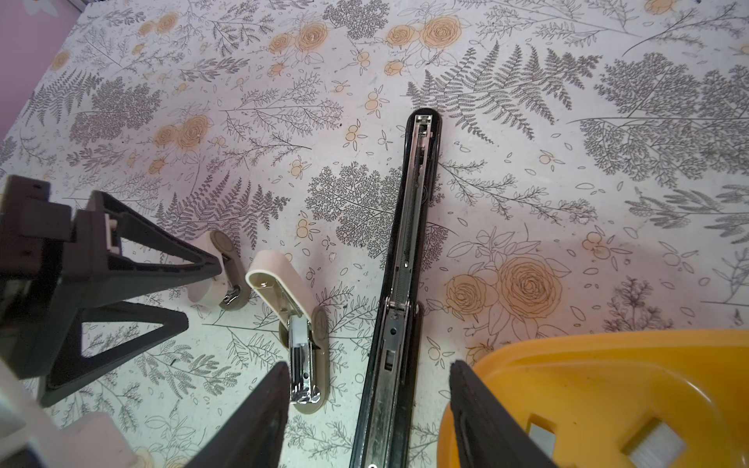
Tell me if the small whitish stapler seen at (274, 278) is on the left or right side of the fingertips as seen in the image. left
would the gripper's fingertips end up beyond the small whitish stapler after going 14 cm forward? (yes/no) yes
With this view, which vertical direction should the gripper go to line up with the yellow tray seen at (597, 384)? down
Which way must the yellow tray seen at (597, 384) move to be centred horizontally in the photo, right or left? left
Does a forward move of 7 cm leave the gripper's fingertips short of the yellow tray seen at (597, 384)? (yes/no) no
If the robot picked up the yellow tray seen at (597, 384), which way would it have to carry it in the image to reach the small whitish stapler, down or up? up
